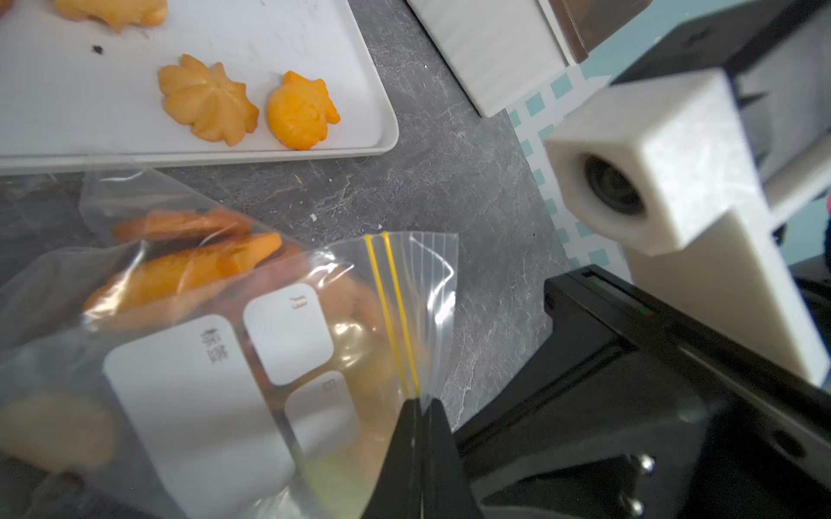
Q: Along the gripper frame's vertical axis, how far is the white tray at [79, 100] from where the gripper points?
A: For the arm to point straight at the white tray at [79, 100], its up/down shift in the gripper's frame is 0.086 m up.
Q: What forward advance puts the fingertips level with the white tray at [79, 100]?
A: About 0.068 m.
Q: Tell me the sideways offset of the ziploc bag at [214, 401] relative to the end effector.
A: Roughly 0.060 m left for the ziploc bag at [214, 401].
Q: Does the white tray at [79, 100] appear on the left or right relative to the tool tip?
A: I'd say left.
